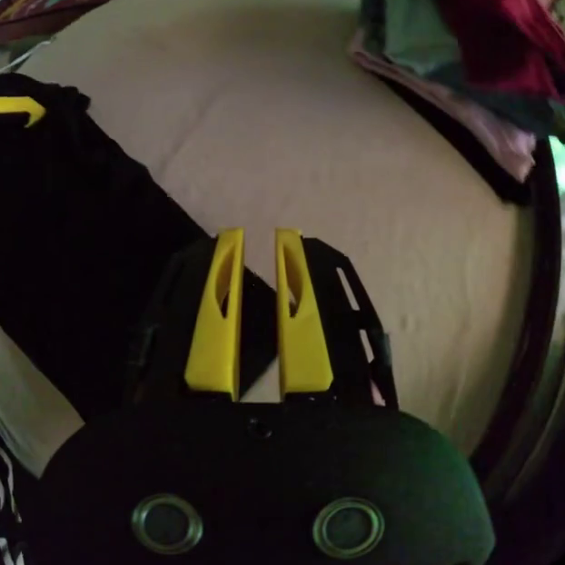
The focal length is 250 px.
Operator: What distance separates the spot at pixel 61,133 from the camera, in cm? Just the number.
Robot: 20.2
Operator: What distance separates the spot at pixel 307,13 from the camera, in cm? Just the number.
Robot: 27.6
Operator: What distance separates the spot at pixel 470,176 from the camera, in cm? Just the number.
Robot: 27.2
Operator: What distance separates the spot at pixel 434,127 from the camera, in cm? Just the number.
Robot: 27.3
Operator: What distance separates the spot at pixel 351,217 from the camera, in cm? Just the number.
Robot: 25.5
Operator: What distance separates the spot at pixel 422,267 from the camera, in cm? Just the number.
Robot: 25.7
